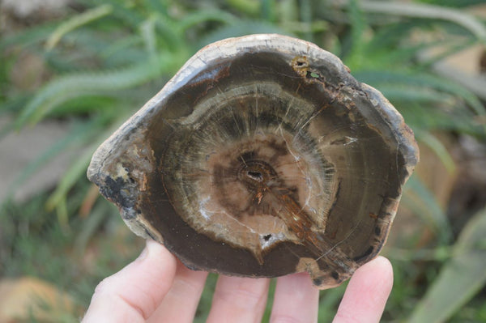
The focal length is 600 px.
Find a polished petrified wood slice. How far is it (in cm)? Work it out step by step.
Location: (261, 163)
Edge pixels: (93, 159), (411, 166)
Size in the image = √((411 - 93)² + (166 - 159)²) = 318 px
Real size ≈ 10.5 cm
Depth = focal length × real size / size in the image = 600 × 10.5 / 318 = 19.8 cm
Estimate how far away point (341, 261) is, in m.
0.21
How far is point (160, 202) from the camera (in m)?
0.20
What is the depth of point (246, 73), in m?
0.19
